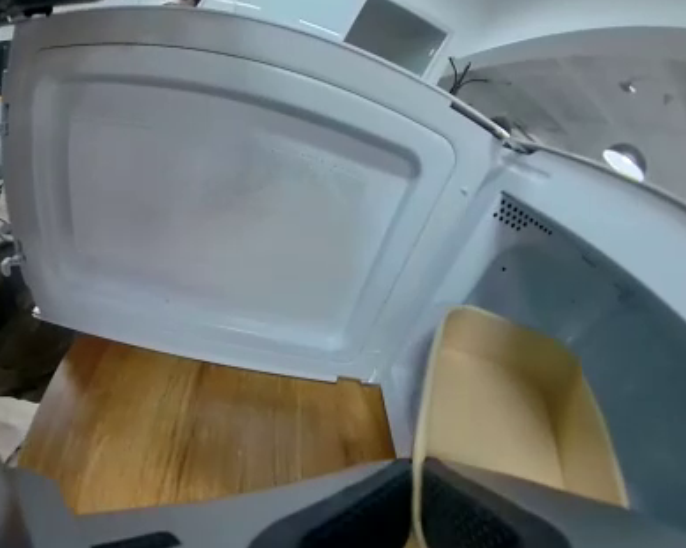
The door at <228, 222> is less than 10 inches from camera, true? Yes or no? Yes
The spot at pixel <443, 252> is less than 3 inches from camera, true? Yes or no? No
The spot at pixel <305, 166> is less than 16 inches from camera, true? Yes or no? Yes
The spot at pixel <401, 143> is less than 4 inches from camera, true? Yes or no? No
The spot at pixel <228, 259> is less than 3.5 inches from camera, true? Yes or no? No
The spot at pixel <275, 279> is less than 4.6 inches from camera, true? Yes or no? No
